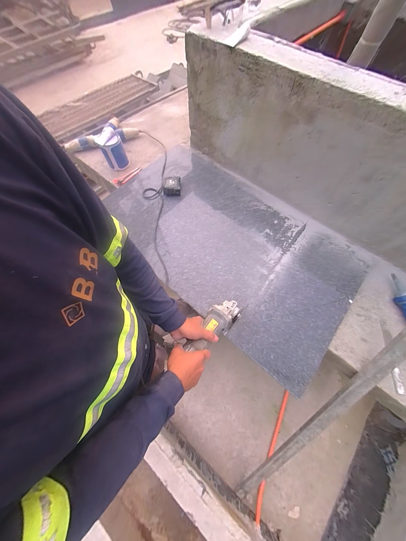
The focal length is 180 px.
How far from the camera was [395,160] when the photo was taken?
502 mm

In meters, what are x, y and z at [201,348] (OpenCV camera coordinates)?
(-0.004, 0.208, 0.475)

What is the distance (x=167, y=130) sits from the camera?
108.1 cm

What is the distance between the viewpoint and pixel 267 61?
0.533 metres

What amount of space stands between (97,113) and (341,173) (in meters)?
2.270

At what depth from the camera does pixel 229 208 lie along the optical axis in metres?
0.781

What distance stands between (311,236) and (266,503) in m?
1.454

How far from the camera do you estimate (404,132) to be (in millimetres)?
459

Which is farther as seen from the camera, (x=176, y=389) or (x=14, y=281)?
(x=176, y=389)

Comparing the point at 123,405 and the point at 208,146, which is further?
the point at 208,146

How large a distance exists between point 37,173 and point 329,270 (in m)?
0.818

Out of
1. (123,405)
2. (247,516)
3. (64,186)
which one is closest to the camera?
(64,186)

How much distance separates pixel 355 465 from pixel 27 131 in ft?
6.006

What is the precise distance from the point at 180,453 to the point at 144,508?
436mm

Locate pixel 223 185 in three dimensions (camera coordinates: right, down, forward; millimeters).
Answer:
(95, -396, 828)

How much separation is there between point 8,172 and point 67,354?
0.181 meters

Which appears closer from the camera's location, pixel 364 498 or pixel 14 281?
pixel 14 281

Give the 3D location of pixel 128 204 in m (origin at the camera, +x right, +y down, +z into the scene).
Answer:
(-0.337, -0.300, 0.808)

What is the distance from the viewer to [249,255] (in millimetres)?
689

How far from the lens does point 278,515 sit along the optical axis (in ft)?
3.132

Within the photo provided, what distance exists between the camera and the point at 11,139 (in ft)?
0.517

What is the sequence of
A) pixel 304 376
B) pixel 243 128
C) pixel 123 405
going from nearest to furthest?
pixel 123 405 → pixel 304 376 → pixel 243 128

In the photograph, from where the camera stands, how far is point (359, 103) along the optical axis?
47.8cm
